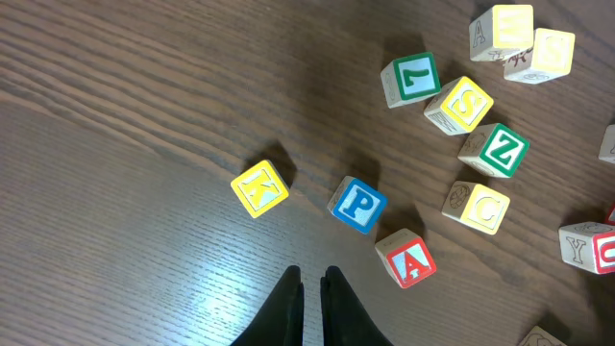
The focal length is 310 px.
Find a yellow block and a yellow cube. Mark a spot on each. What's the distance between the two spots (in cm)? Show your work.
Yellow block: at (485, 210), depth: about 22.6 cm
Yellow cube: at (259, 186), depth: about 21.4 cm
Offset in the image plane: about 16.3 cm
Depth offset = 22.6 - 21.4 = 1.2 cm
Straight-line distance = sqrt(offset in the image plane^2 + depth offset^2) = sqrt(16.3^2 + 1.2^2) = 16.3 cm
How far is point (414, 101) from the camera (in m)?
0.239
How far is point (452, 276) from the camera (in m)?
0.258
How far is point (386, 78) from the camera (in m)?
0.234
